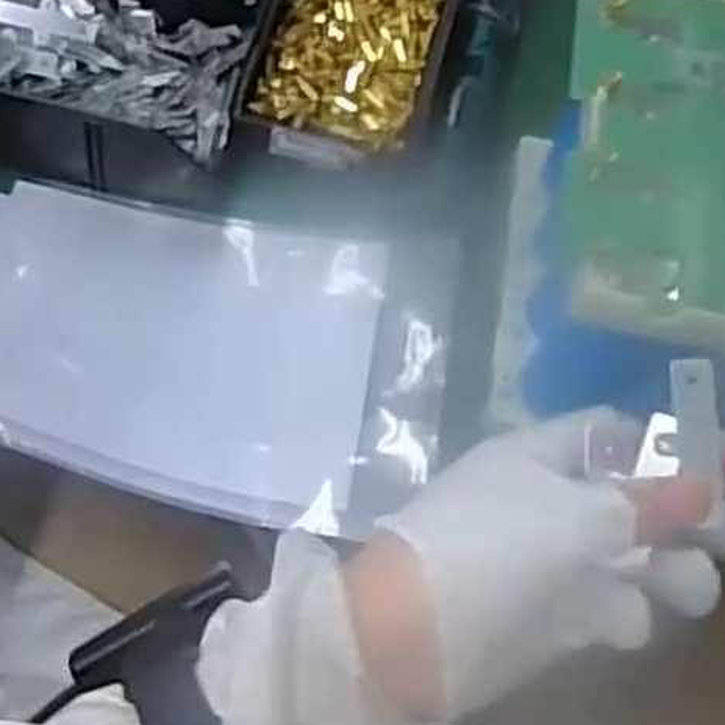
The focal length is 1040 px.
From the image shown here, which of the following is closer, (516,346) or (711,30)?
(711,30)

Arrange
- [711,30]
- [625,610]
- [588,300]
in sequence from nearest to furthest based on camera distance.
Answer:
[625,610] < [588,300] < [711,30]

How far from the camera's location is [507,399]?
0.538 metres

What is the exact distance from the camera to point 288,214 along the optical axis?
0.584 m

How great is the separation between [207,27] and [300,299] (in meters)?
0.161

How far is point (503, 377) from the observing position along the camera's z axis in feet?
1.779

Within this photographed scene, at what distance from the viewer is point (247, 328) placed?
549mm

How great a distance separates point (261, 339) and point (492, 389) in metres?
0.121

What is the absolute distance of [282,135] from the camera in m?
0.554

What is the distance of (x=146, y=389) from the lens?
0.518 m

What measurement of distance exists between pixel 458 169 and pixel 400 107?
0.047m

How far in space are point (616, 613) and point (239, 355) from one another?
0.831 ft

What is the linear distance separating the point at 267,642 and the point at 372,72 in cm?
35.8

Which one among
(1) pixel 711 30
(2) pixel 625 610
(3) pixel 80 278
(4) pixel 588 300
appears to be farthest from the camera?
(3) pixel 80 278

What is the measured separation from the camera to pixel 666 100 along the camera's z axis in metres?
0.465

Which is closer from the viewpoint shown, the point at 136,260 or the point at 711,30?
the point at 711,30

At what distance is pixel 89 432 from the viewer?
1.614ft

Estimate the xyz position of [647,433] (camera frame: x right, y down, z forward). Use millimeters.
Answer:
(96, 24, 371)

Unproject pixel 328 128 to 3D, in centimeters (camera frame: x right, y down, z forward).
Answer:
(-1.8, -12.6, 55.6)

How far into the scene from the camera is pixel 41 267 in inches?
20.97

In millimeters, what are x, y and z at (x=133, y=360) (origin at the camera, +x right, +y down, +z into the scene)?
(-118, -1, 526)

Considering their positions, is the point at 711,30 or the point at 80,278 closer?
the point at 711,30

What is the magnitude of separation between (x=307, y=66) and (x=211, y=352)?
0.558ft
